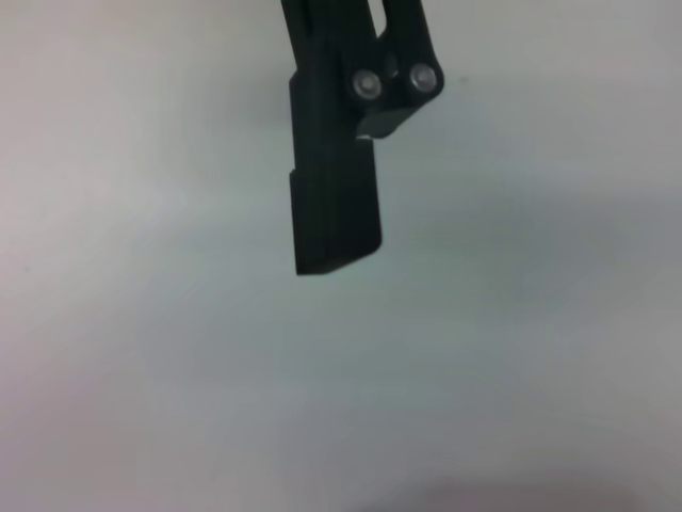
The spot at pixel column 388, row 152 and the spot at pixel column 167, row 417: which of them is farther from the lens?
the spot at pixel column 388, row 152
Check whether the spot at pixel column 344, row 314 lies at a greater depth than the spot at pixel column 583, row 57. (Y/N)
N
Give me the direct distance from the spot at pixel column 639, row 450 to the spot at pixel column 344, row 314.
roughly 11 cm
